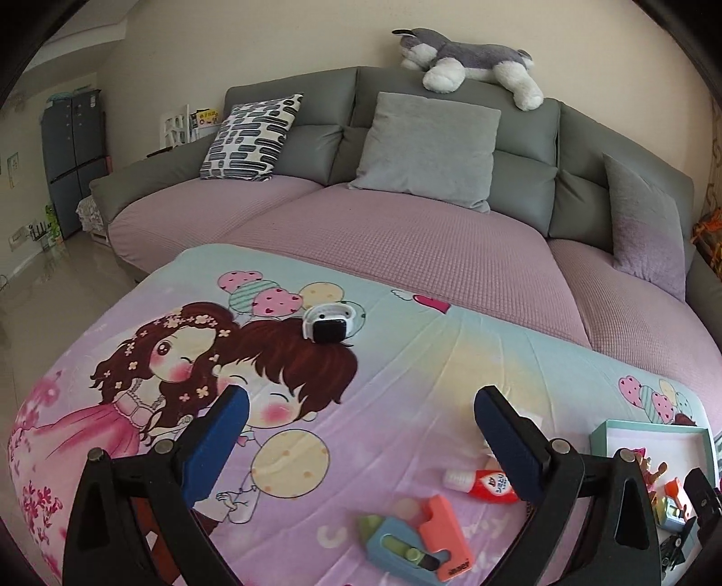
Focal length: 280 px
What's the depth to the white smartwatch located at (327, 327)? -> roughly 28.5 cm
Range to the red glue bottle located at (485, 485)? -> roughly 16.7 cm
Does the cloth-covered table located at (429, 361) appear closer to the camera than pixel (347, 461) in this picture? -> no
